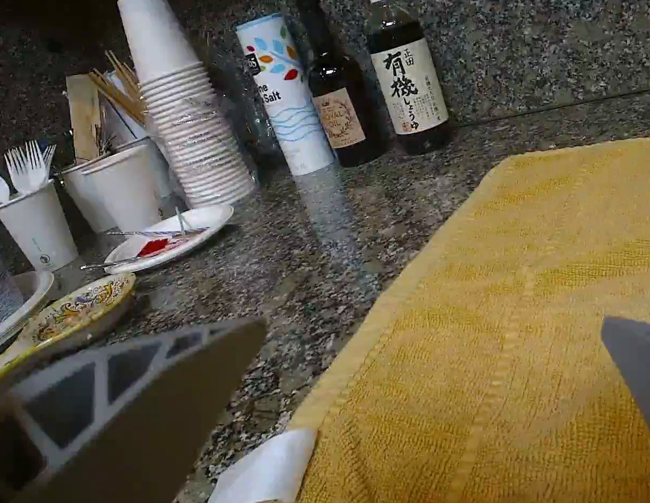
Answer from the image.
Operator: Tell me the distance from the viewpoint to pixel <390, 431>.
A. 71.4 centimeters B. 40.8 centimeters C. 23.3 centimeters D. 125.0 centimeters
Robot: C. 23.3 centimeters
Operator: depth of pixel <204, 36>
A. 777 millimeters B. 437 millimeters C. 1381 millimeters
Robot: A. 777 millimeters
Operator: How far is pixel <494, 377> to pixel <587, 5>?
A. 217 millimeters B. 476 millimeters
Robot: B. 476 millimeters
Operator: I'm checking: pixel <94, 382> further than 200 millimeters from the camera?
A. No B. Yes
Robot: A. No
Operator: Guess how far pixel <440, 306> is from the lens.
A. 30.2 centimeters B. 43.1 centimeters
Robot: A. 30.2 centimeters
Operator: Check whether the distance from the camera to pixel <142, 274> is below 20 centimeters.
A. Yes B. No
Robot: B. No
